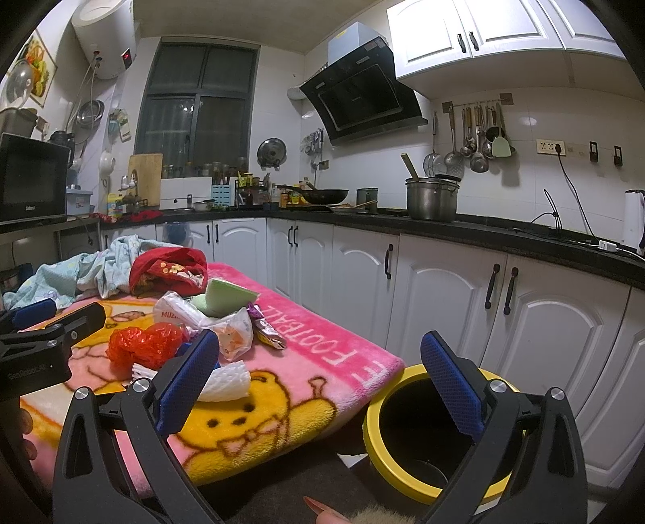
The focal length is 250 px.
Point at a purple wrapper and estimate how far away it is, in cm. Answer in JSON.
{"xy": [268, 335], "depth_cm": 35.2}
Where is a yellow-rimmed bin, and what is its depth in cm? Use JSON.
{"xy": [427, 435], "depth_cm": 38.2}
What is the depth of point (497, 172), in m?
0.908
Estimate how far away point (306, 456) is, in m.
0.237
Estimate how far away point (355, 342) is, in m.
0.389
